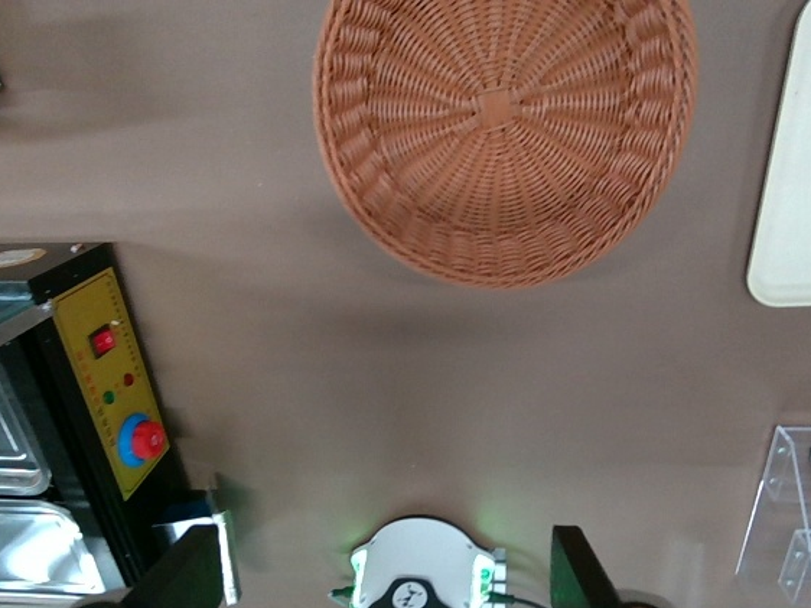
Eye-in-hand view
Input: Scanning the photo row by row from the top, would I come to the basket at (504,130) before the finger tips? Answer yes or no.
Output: yes
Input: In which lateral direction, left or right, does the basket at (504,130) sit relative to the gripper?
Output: right
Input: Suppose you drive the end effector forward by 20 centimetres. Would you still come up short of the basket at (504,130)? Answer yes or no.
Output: yes
